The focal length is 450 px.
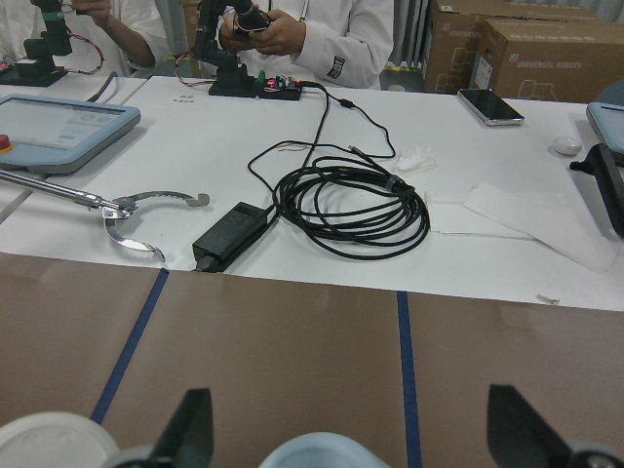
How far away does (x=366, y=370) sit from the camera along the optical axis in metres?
0.380

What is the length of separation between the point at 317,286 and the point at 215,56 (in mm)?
703

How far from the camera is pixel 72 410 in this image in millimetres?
347

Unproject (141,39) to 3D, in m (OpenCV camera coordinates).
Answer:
(-0.476, -0.538, 1.251)

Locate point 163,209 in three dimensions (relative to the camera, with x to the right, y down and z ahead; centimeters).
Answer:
(-22.3, -3.7, 67.0)

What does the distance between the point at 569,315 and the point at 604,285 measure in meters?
0.185

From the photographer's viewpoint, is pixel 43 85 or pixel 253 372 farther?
pixel 43 85

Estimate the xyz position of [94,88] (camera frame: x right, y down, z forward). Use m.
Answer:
(-0.484, -0.321, 0.997)

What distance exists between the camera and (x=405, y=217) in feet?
2.150

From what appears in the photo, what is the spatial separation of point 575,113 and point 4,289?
104.5cm

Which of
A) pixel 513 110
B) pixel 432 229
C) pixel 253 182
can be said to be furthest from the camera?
pixel 513 110

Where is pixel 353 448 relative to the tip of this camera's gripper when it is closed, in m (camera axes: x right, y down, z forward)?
(0.017, 0.099, 0.170)

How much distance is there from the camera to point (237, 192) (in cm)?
70.7

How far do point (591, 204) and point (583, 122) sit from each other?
0.311 metres

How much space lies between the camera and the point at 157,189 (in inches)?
27.87

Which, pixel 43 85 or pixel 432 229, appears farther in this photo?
pixel 43 85

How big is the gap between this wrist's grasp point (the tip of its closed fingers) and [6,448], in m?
0.130

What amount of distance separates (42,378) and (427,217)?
503 mm

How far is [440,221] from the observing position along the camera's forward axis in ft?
2.164

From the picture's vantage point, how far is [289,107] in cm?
94.9

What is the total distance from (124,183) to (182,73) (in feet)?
1.743

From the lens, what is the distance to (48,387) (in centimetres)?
36.1

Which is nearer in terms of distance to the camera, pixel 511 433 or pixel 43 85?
pixel 511 433

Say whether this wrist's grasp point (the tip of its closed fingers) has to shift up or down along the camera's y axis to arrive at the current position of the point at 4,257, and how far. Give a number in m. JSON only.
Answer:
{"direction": "up", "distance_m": 0.033}

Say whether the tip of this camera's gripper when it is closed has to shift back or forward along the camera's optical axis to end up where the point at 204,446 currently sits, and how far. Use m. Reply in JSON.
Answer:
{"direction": "back", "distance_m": 0.024}

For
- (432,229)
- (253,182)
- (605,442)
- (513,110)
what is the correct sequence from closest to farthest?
(605,442) < (432,229) < (253,182) < (513,110)

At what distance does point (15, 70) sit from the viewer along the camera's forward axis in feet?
3.370
